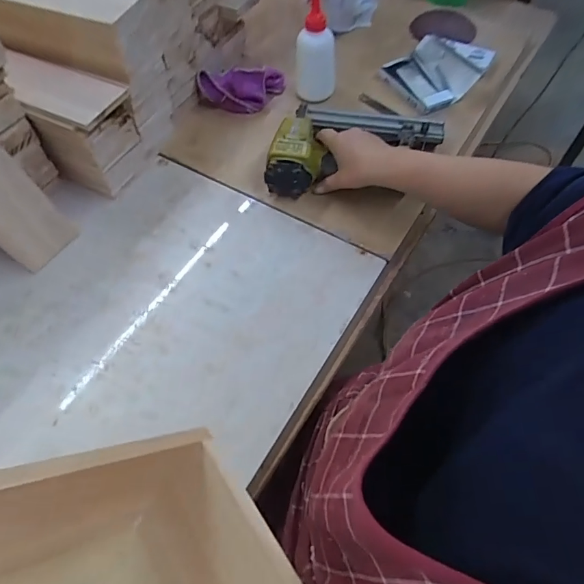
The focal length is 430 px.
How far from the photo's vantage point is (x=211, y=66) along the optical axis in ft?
2.242

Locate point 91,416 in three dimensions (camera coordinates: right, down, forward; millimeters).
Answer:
(-205, 127, 435)

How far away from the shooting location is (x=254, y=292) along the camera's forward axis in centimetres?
51.0

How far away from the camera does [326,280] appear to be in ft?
1.712

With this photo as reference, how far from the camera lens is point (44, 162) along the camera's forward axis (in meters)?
0.560

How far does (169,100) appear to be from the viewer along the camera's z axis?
2.018 ft

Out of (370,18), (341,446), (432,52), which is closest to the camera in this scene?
(341,446)

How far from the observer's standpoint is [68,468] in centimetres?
17.0

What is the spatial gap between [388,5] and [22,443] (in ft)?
2.886

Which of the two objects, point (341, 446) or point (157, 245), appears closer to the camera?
point (341, 446)

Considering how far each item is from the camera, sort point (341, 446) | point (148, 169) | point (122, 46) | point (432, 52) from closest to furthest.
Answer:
1. point (341, 446)
2. point (122, 46)
3. point (148, 169)
4. point (432, 52)

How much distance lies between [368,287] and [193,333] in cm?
21.1

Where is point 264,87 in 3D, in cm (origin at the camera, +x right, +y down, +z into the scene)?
(-4.4, -32.3, 67.2)

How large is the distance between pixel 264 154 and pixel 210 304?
26.1 centimetres

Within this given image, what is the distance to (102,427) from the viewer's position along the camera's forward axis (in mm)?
429

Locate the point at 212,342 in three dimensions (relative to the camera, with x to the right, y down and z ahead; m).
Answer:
(-0.089, 0.057, 0.477)

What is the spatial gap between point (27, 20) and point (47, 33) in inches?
0.98

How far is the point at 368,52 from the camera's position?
823mm

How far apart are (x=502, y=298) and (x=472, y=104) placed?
0.512 m

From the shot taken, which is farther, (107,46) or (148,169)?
(148,169)

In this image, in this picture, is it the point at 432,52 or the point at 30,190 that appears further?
the point at 432,52

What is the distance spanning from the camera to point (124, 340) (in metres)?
0.475

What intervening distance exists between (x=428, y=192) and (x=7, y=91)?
0.497 metres
